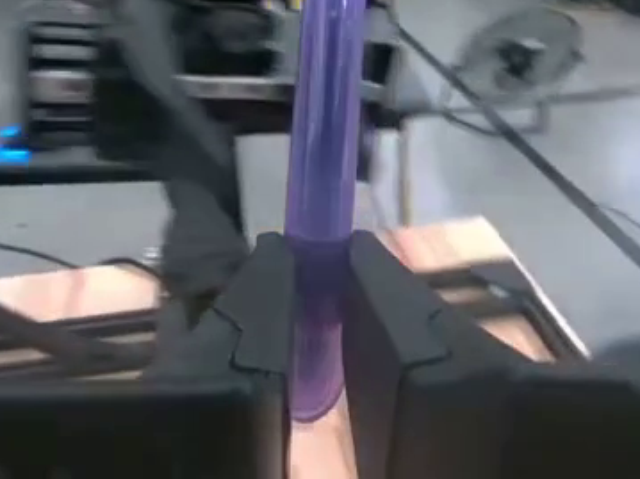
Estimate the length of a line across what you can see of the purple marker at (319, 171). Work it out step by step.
Actual span: about 1.2 cm
Edges: (289, 170), (355, 174)
Apparent span = sqrt((355 - 289)^2 + (174 - 170)^2) = 66 px
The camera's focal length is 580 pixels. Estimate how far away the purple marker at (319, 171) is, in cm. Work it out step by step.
Depth = focal length * actual span / apparent span = 580 * 1.2 / 66 = 10.5 cm
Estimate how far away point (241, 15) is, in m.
0.27
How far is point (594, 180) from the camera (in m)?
2.35
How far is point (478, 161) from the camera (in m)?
2.55
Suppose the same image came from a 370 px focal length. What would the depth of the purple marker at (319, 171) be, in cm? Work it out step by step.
Depth = focal length * actual span / apparent span = 370 * 1.2 / 66 = 6.7 cm
